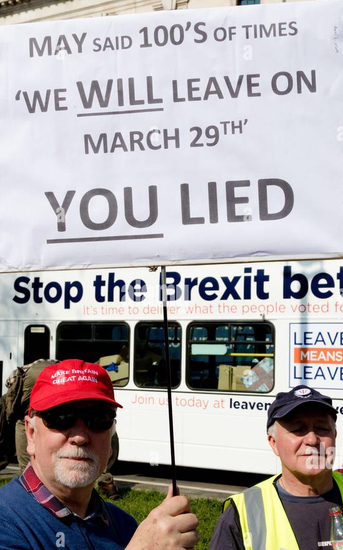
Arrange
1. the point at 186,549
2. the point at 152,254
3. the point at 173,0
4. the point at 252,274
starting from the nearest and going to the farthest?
the point at 186,549 → the point at 152,254 → the point at 252,274 → the point at 173,0

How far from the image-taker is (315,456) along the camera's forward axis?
2900mm

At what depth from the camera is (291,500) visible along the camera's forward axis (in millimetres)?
2865

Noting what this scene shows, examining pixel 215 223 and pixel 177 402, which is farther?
pixel 177 402

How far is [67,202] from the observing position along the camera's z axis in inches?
107

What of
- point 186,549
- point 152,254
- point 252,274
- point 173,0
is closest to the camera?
point 186,549

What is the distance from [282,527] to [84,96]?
1.79 metres

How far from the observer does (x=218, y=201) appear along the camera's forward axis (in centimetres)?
267

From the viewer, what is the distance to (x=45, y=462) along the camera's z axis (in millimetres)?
2171

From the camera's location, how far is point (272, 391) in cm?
1117

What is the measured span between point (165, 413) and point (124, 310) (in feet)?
6.11

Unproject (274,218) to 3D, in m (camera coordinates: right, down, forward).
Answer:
(0.36, -0.20, 2.63)

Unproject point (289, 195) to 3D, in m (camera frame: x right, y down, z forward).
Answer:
(0.42, -0.28, 2.65)

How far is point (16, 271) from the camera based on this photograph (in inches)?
110

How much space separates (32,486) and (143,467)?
1144 cm

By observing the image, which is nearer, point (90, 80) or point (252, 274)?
point (90, 80)

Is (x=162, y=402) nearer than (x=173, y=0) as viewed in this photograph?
Yes

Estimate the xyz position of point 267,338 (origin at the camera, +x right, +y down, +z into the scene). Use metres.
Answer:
(1.47, 0.98, 11.33)

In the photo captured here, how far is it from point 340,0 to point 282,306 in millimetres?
8588

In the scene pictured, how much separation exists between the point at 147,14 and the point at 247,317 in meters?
8.98

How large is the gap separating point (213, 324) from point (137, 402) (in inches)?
73.9

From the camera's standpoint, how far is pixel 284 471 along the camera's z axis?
9.82 feet

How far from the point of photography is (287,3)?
2.72 m
